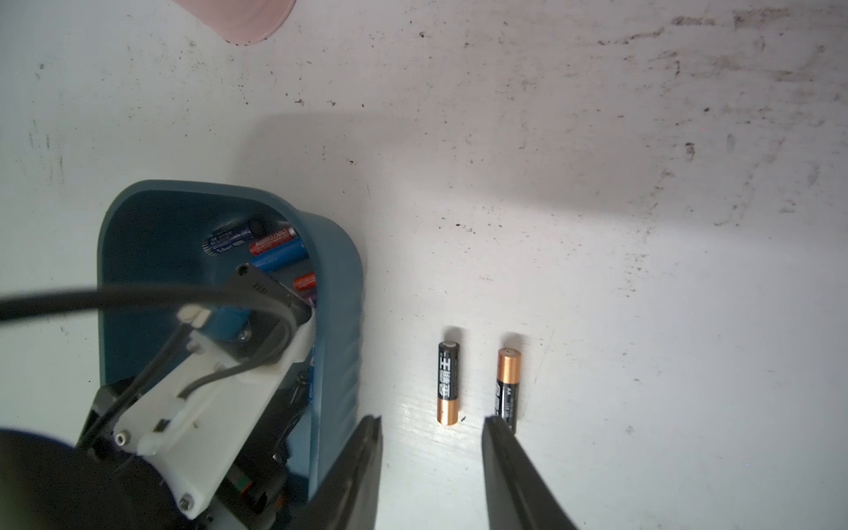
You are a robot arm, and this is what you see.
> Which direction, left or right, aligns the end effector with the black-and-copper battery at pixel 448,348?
Right
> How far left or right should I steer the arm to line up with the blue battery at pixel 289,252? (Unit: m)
0.096m to the left
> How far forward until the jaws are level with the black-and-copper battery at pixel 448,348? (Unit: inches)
3.3in
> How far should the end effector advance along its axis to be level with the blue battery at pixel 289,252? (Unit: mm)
127mm
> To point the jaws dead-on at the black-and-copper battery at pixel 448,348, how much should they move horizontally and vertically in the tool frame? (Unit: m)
0.014m to the right, then 0.040m down
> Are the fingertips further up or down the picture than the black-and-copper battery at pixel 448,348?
Down
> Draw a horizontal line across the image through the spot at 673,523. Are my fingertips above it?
Yes
